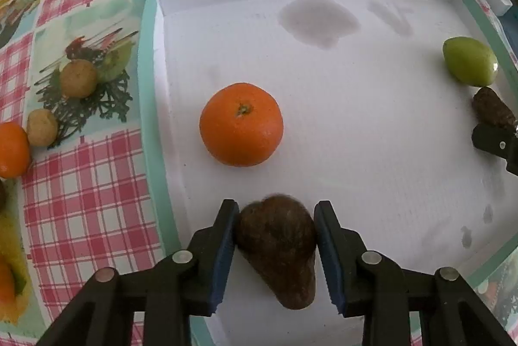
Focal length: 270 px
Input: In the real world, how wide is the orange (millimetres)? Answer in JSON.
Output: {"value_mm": 37}
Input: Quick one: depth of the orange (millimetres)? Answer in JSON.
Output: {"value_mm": 108}
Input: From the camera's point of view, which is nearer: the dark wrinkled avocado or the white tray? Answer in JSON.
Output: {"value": "dark wrinkled avocado"}
